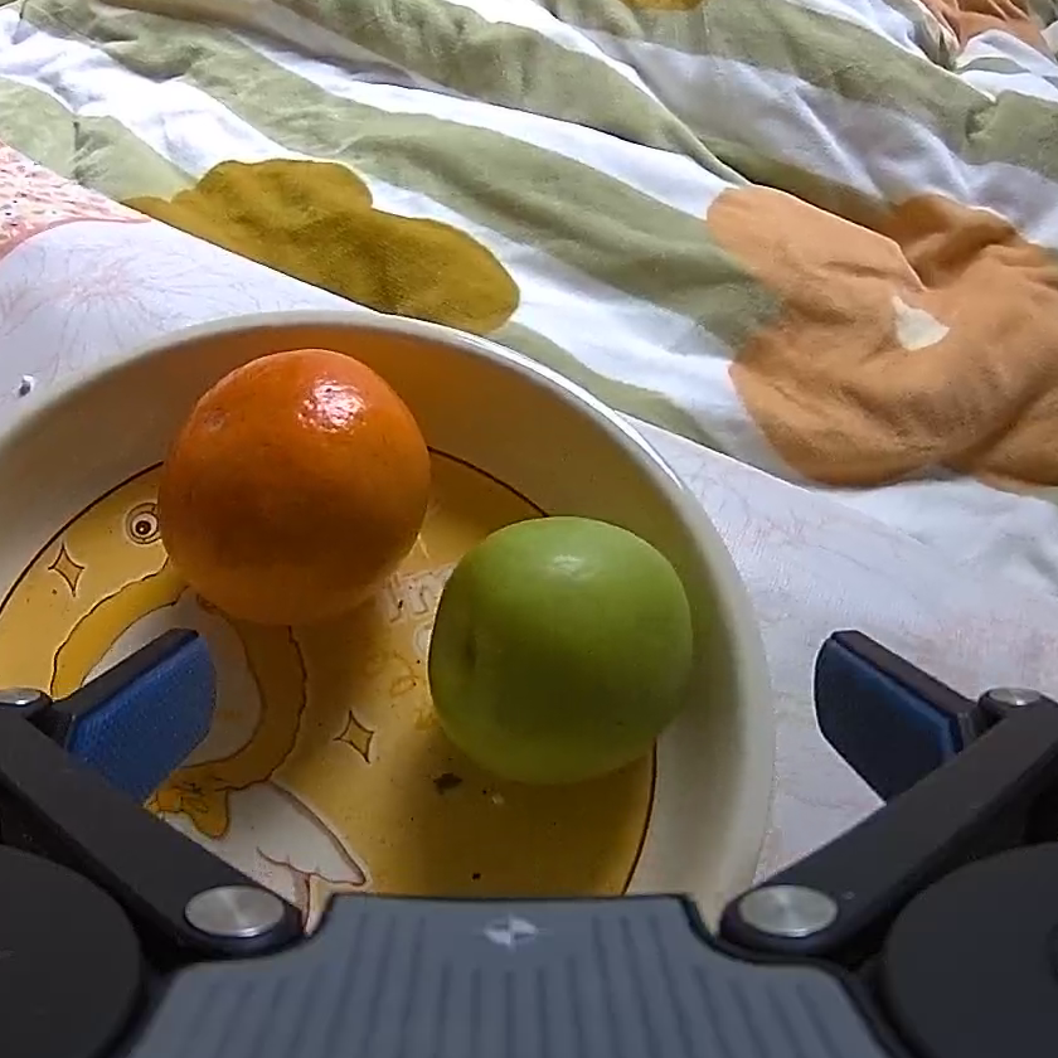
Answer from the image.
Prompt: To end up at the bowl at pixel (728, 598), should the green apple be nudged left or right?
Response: Right

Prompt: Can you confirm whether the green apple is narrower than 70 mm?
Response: Yes

